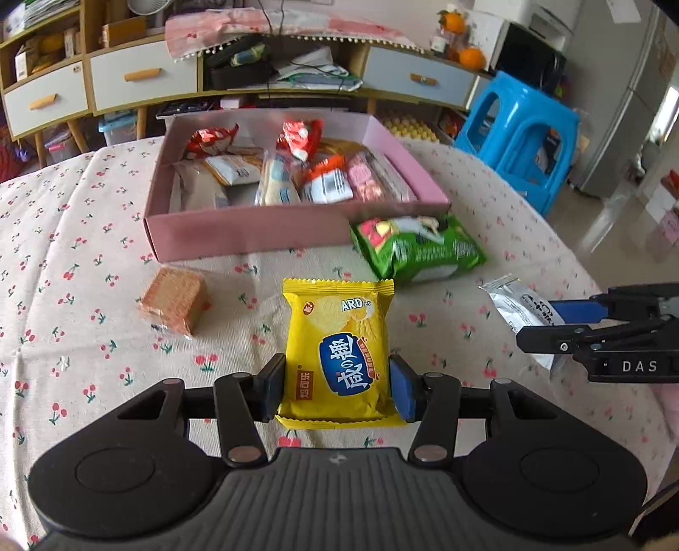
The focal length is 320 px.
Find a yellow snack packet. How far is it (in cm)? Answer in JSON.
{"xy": [338, 347], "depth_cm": 15.0}
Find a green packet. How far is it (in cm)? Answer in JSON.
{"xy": [404, 249], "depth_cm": 21.8}
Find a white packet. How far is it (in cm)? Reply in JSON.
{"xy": [520, 304], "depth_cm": 19.3}
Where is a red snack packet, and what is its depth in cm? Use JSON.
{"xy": [208, 142], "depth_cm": 27.3}
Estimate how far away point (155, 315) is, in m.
0.17
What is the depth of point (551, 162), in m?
1.31
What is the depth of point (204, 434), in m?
0.15
